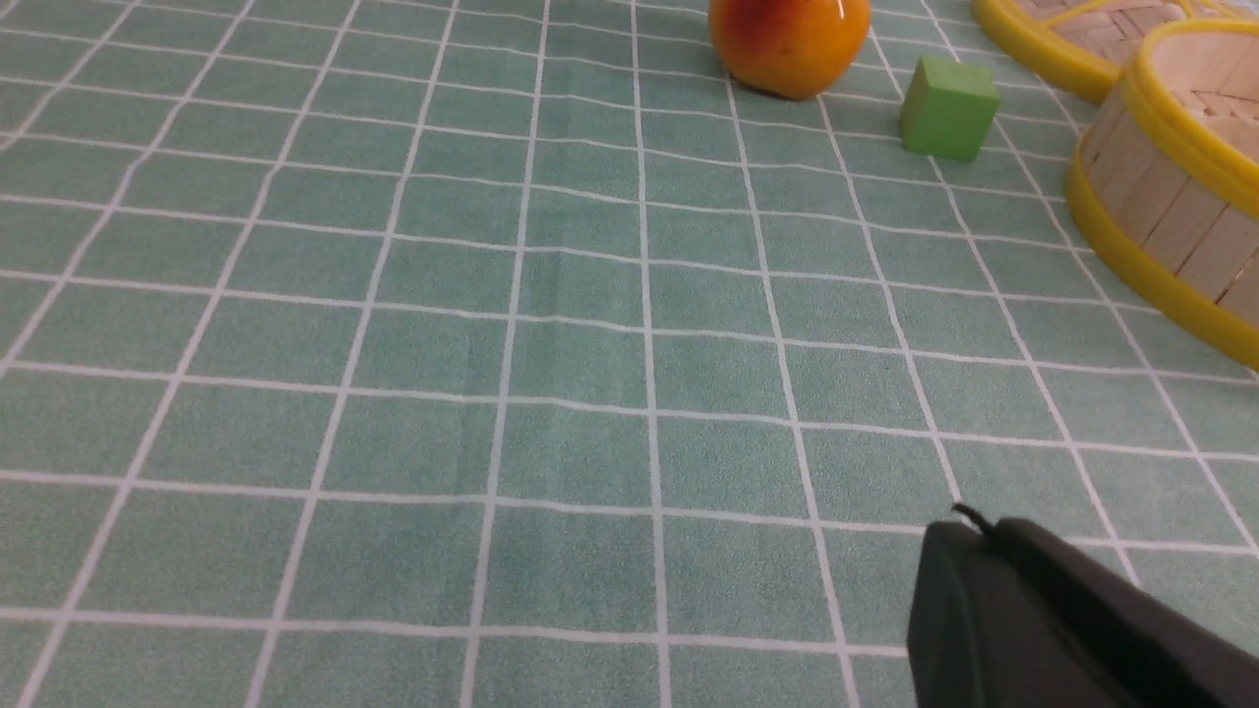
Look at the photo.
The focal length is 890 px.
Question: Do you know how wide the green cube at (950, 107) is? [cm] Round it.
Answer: 4 cm.

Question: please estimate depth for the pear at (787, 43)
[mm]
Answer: 429 mm.

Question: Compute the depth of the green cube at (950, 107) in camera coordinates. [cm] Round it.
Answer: 44 cm.

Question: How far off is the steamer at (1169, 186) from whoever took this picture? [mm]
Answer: 367 mm.

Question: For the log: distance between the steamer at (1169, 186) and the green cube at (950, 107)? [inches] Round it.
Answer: 4 in.

